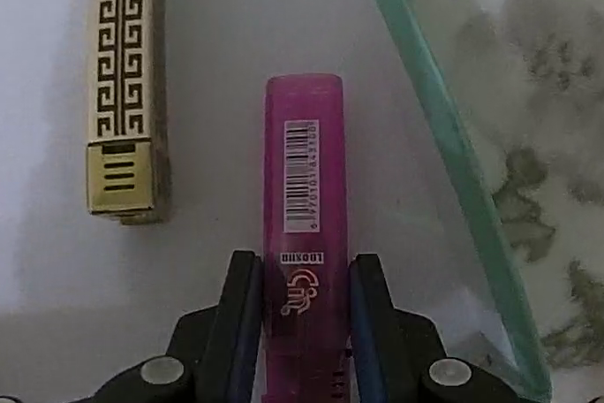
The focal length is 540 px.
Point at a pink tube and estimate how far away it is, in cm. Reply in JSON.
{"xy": [305, 163], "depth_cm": 12.2}
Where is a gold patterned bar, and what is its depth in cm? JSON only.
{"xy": [129, 163], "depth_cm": 11.4}
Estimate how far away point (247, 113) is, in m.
0.139
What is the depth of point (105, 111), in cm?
11.6
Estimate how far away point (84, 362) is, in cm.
12.1
